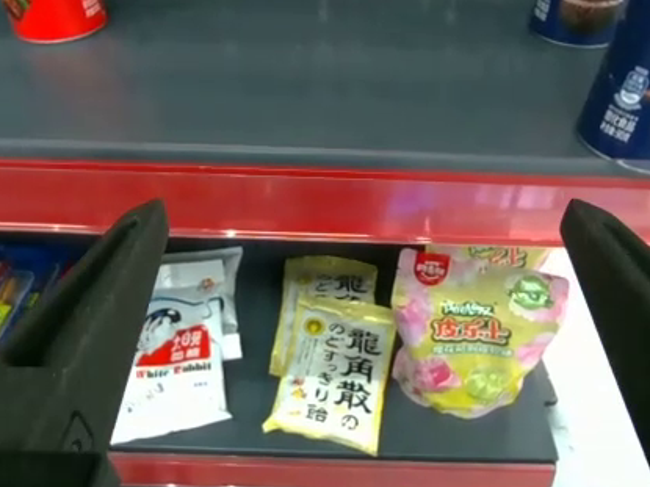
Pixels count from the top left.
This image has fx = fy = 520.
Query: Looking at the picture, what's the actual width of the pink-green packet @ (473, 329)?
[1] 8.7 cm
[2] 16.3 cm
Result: 2
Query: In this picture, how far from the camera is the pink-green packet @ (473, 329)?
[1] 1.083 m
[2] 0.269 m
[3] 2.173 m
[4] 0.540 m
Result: 4
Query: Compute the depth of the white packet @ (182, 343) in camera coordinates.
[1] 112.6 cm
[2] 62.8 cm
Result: 2
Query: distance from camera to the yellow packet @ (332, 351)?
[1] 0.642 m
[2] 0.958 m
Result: 1
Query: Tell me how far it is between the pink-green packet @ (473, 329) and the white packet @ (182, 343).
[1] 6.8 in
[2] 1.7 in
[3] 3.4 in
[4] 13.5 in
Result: 4
